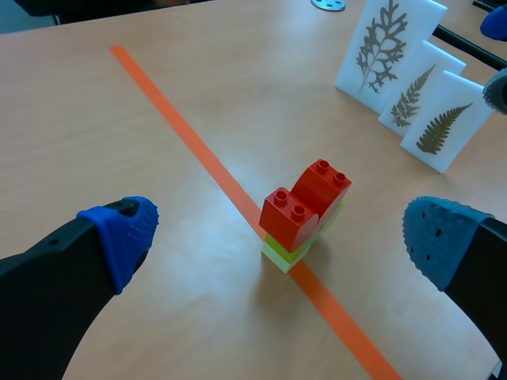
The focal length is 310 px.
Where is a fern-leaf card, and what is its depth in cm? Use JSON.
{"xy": [453, 114], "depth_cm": 33.4}
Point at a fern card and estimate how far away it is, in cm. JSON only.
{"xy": [413, 87], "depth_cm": 36.6}
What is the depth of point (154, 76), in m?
0.407
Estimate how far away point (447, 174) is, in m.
0.366
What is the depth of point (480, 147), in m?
0.401
